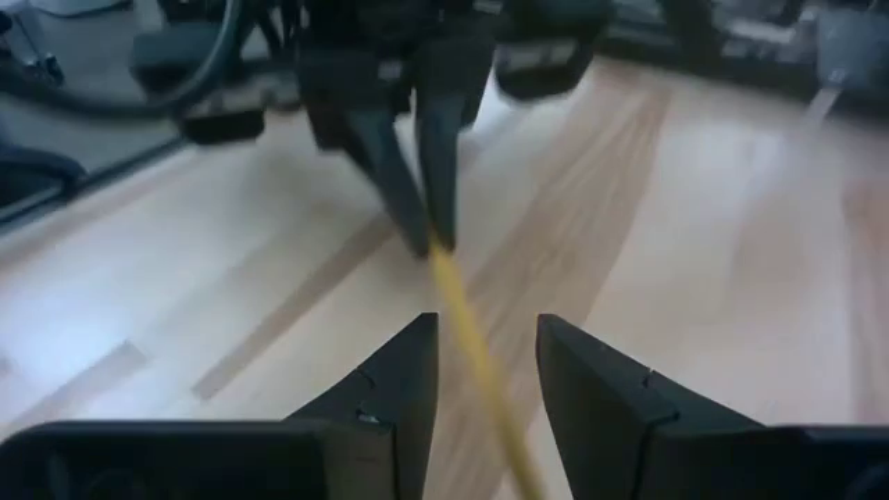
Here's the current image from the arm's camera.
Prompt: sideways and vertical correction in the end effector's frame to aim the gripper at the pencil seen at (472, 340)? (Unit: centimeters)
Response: Left 0.1 centimeters, then down 3.1 centimeters

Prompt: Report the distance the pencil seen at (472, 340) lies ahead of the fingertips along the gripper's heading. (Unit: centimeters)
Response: Roughly 4.5 centimeters

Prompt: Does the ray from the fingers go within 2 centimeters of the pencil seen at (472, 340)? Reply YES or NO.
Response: NO

